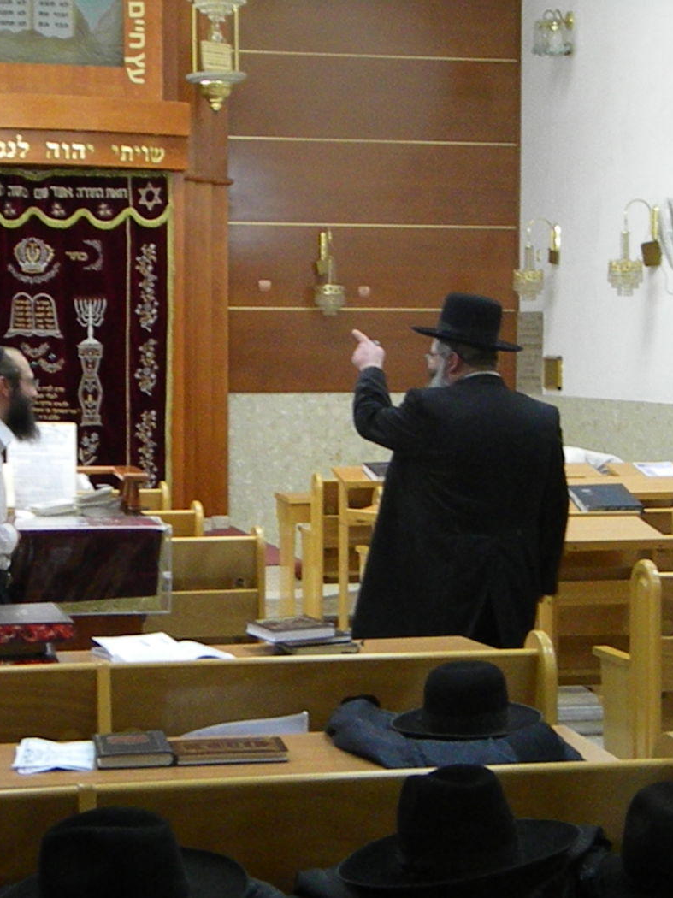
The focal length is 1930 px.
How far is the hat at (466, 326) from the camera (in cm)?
585.0
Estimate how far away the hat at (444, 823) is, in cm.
270.0
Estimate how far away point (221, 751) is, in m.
4.195
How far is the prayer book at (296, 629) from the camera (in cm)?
571.0
